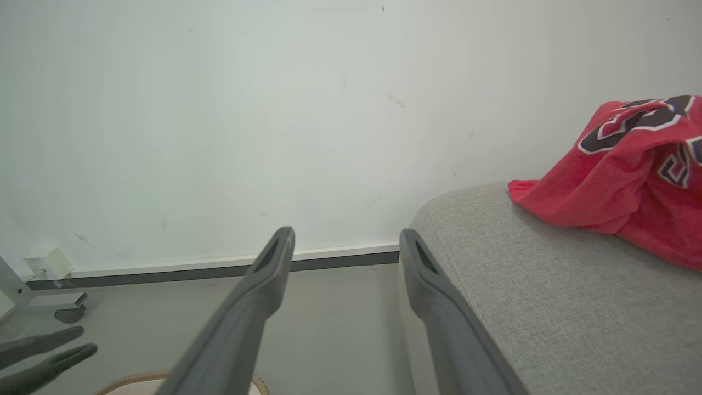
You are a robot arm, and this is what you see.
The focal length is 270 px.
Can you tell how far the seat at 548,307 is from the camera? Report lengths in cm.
20.7 cm.
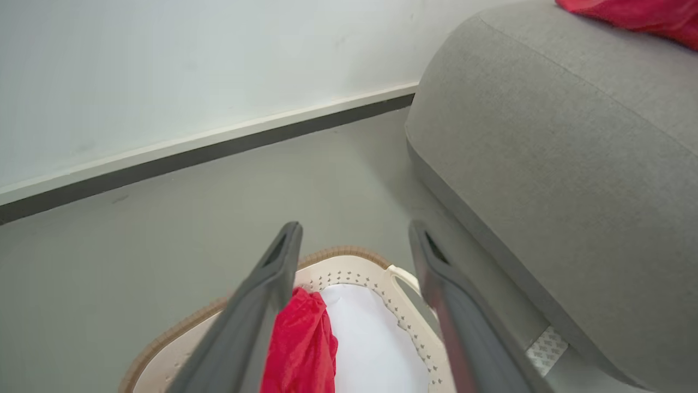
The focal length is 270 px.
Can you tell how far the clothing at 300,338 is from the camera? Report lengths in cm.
29.8 cm.
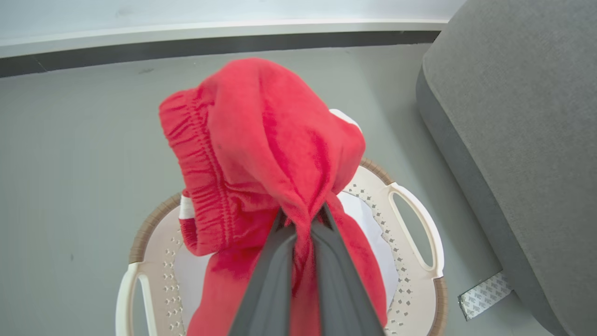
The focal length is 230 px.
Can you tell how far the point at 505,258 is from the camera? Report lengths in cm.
38.5 cm.
